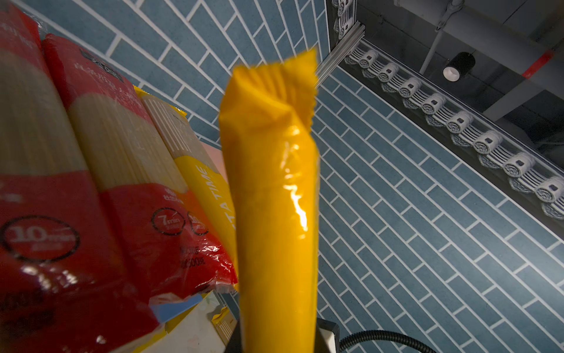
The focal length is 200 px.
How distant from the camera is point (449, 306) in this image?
0.522 meters

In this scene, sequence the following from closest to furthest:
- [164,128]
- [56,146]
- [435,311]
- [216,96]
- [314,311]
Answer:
[314,311] < [56,146] < [164,128] < [216,96] < [435,311]

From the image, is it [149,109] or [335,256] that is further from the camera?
[335,256]

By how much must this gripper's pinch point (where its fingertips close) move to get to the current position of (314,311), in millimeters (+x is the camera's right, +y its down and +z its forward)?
(14, -13, -27)

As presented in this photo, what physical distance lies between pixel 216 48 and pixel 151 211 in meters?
0.402

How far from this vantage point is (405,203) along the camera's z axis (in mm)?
570

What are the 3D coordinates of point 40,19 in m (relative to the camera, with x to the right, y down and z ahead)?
(-0.284, -0.198, 0.243)

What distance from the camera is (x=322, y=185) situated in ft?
2.177

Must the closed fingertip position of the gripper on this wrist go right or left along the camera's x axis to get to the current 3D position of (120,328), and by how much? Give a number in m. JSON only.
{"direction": "left", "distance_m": 0.062}

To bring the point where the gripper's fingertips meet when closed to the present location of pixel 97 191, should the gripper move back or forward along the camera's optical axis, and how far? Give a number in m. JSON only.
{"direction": "forward", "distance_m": 0.029}

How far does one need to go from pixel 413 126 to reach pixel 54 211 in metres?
0.724

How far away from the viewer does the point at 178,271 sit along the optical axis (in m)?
0.118

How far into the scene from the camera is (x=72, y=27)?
26.3 cm

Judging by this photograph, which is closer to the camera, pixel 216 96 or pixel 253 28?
pixel 253 28

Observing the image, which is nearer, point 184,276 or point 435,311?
point 184,276

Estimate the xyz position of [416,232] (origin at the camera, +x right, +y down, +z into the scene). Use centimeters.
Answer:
(40.1, 10.4, 55.6)

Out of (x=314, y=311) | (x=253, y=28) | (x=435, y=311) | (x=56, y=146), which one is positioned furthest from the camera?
(x=435, y=311)

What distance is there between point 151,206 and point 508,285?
77.0cm

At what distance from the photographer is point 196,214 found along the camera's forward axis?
16.0 centimetres

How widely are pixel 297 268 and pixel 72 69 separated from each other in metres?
0.263

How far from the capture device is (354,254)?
24.07 inches

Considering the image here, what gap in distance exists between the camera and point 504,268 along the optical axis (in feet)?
1.597

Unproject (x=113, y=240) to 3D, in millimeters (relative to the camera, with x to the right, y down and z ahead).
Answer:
(-80, 22, 99)

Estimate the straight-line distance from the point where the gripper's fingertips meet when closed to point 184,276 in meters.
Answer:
0.061

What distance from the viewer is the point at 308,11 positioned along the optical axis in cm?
48.8

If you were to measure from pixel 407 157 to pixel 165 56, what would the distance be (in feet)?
2.099

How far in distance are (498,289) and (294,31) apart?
78.8 cm
